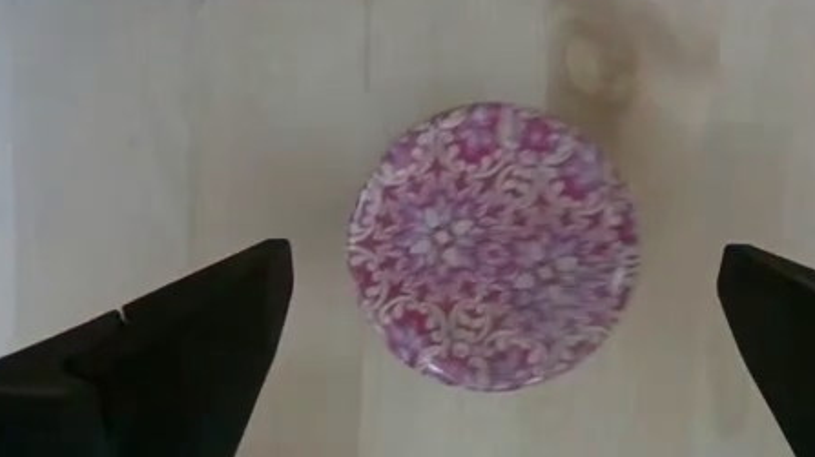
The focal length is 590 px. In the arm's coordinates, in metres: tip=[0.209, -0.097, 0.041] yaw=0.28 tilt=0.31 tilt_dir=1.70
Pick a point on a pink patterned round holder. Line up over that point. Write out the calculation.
Pink patterned round holder: at (495, 248)
Spot straight below the gripper: (493, 254)
Error right in the image: about 0.000 m
Error up in the image: about 0.001 m
Image right, in the arm's axes = (cos(yaw), sin(yaw)) = (cos(0.28), sin(0.28)) = (0.961, 0.276)
Image up, in the arm's axes = (-sin(yaw), cos(yaw)) = (-0.276, 0.961)
Move = error right * image right + error up * image up = 0.000 * (0.961, 0.276) + 0.001 * (-0.276, 0.961) = (0.000, 0.001) m
Goal = tip + move = (0.209, -0.097) + (0.000, 0.001) = (0.209, -0.096) m
Distance to move = sqrt(0.000^2 + 0.001^2) = 0.001 m
Lined up already (within 0.02 m)? 0.001 < 0.02, so yes
